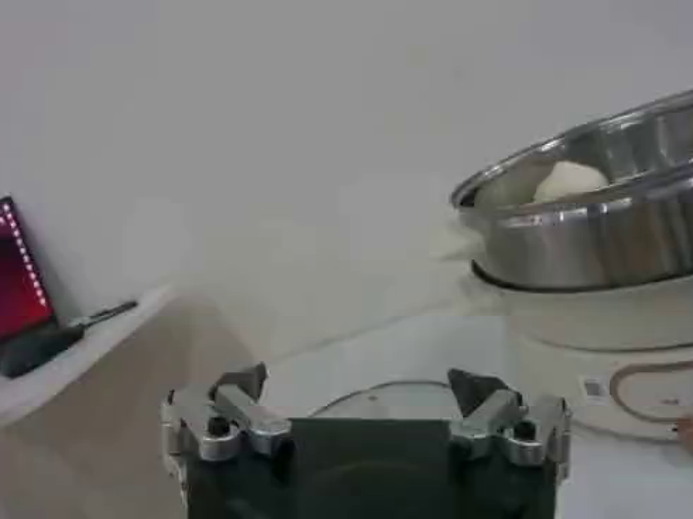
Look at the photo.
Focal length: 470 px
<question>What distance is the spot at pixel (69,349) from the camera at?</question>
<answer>about 62.3 centimetres</answer>
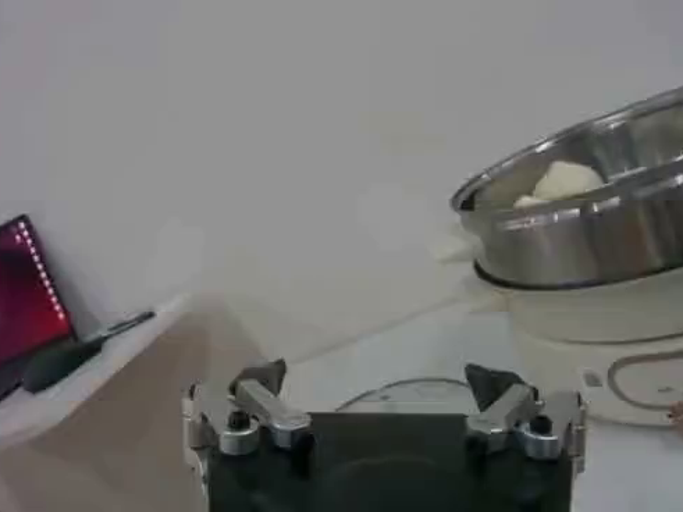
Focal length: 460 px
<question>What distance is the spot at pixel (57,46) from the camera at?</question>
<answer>about 75.5 centimetres</answer>
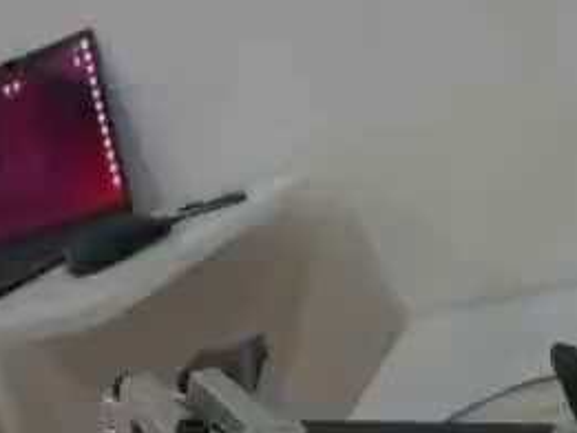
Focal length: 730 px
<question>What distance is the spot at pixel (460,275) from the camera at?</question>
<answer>about 83.3 centimetres</answer>
